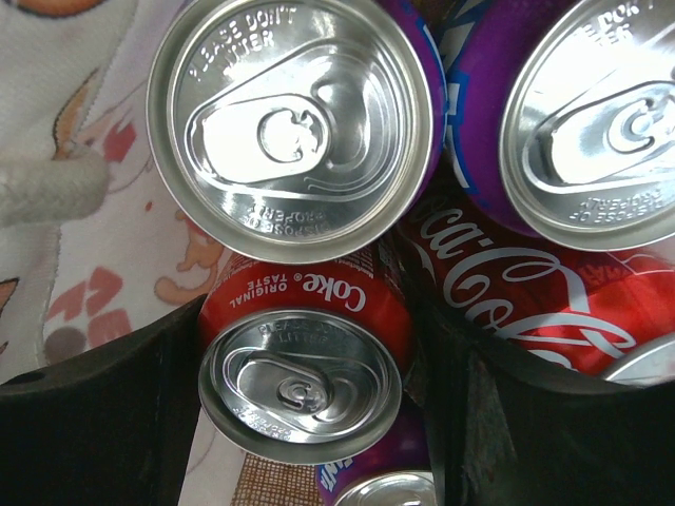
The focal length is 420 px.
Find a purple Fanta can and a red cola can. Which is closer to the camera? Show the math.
Purple Fanta can: at (488, 37), depth ~ 7.7 cm
Red cola can: at (310, 343), depth ~ 10.2 cm
Depths: 7.7 < 10.2
Answer: purple Fanta can
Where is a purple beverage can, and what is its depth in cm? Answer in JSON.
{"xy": [390, 473], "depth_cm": 12.2}
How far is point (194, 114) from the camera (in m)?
0.078
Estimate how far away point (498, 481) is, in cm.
7.8
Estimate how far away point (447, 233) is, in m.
0.119
